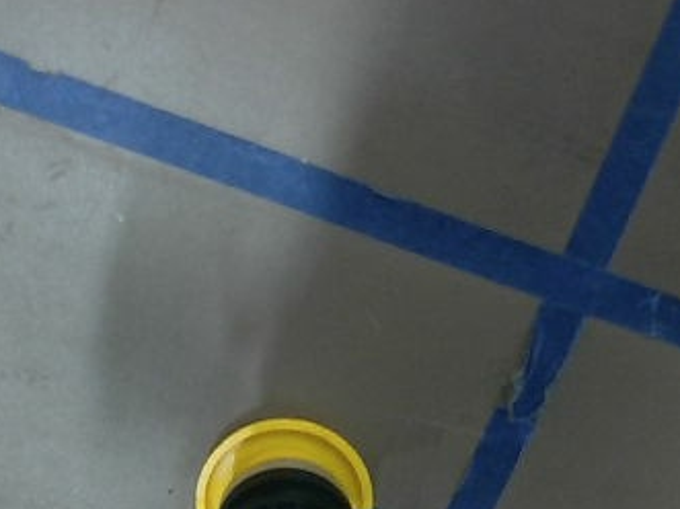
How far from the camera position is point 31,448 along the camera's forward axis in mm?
204

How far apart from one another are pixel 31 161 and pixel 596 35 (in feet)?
0.377

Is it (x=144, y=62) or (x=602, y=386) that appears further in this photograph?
(x=602, y=386)

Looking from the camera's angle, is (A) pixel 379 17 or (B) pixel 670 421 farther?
(B) pixel 670 421

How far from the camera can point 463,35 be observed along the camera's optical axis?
191 millimetres

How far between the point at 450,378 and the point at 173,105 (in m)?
0.083

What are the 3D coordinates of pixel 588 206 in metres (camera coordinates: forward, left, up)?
(0.201, -0.051, 0.010)

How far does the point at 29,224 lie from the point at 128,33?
0.144 feet

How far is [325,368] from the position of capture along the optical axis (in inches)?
8.07

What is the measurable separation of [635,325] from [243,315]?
0.274ft

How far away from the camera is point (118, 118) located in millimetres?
189

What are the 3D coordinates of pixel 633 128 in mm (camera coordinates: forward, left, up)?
(198, -59, 25)

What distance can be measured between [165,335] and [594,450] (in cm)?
9.8

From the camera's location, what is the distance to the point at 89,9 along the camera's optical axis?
183mm

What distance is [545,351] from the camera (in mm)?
208

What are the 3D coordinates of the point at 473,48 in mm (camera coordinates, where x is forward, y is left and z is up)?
(191, -26, 41)

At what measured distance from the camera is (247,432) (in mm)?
204

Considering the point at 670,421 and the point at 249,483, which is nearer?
the point at 249,483

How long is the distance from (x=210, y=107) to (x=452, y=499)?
10.2 centimetres

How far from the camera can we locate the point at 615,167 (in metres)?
0.199

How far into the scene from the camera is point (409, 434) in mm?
210
